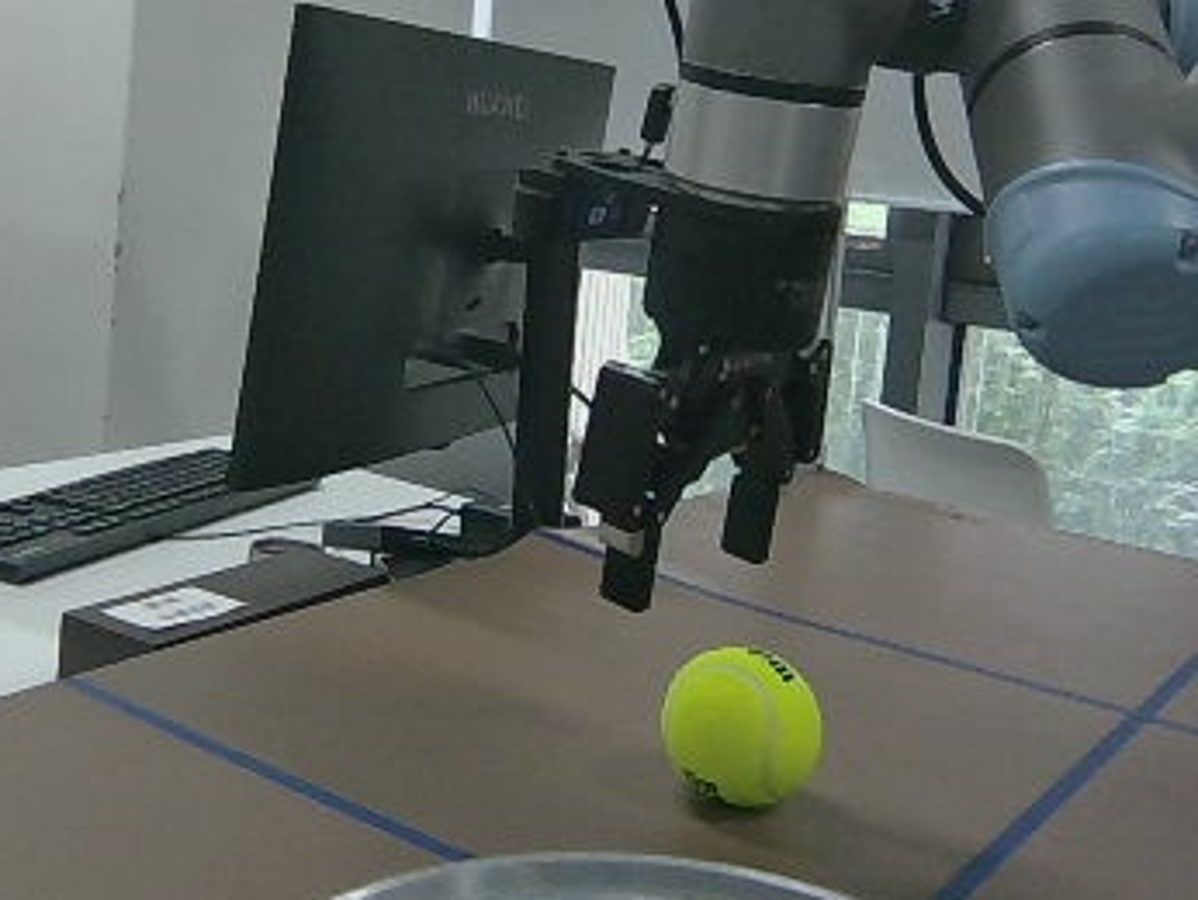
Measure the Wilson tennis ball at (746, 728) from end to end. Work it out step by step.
Physical span ≈ 6.7 cm
Edges: (663, 728), (822, 728)
Apparent span = 822 - 663 = 159 px
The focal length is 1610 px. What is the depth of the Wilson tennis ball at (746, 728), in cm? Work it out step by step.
Distance from the camera = focal length * physical span / apparent span = 1610 * 6.7 / 159 = 67.8 cm
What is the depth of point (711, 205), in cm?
60.6
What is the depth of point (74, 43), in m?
2.433
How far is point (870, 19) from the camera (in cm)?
58.7
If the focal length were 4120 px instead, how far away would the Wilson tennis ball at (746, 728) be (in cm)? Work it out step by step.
Distance from the camera = focal length * physical span / apparent span = 4120 * 6.7 / 159 = 173.6 cm
